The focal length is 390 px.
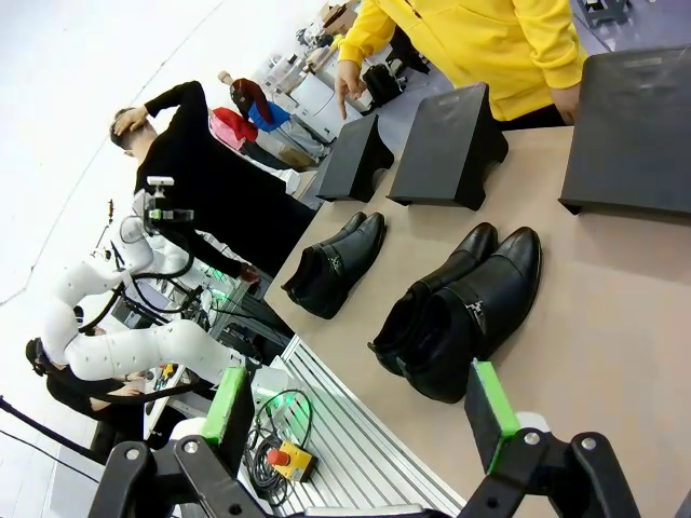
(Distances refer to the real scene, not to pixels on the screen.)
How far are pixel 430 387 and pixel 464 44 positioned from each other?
2.317ft

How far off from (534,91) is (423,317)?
2.133 feet

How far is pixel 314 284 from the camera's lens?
0.829 metres

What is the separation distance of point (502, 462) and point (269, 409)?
3.458ft

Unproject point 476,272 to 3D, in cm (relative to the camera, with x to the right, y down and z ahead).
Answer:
(17.3, 0.8, 50.2)

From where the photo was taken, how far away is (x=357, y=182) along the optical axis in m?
1.009

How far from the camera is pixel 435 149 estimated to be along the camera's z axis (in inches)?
28.48

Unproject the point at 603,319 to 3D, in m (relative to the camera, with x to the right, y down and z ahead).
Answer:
(0.299, 0.062, 0.386)

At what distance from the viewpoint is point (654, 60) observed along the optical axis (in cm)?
34.1

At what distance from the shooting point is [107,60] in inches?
132.94

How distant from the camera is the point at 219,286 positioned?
2165 millimetres

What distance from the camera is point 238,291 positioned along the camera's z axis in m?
2.032

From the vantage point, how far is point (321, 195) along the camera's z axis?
1.153 metres

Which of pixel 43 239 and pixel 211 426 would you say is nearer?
pixel 211 426

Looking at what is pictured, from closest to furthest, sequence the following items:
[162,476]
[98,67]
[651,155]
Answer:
[162,476], [651,155], [98,67]

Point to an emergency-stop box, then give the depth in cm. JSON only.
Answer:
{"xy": [289, 459], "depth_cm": 81.1}

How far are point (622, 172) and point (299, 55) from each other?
483.9 centimetres

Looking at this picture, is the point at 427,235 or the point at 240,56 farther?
the point at 240,56
